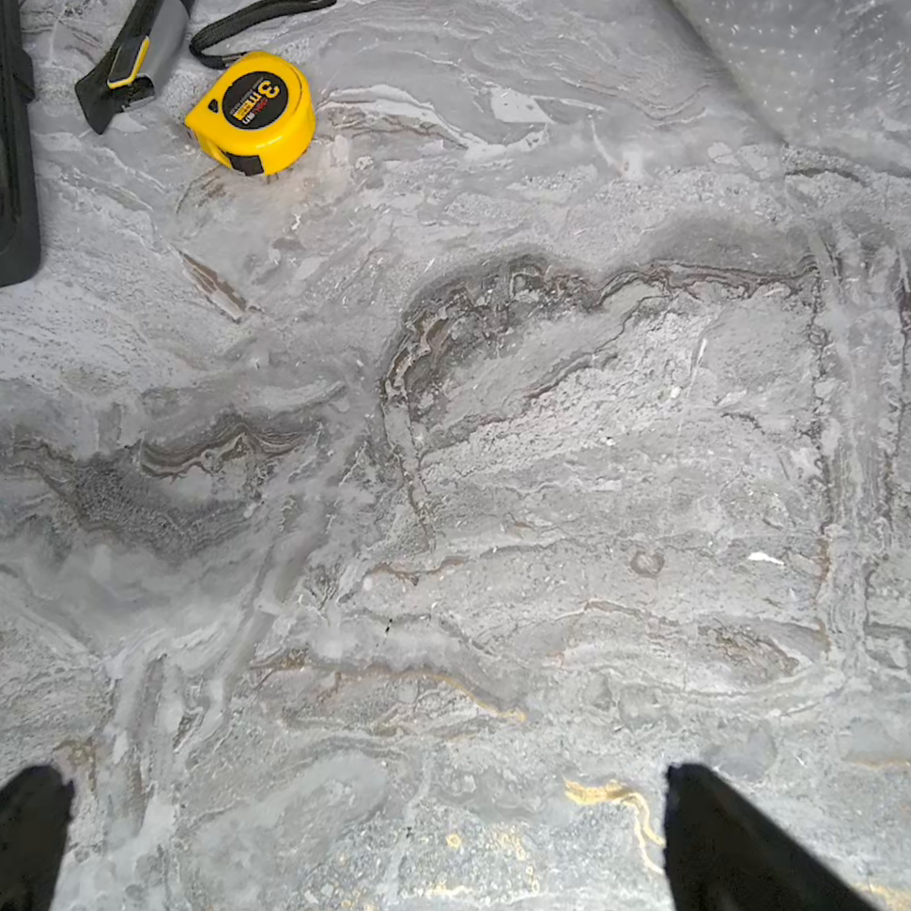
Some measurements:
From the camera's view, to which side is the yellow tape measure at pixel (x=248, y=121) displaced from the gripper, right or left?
left

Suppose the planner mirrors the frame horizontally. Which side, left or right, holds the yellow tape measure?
right

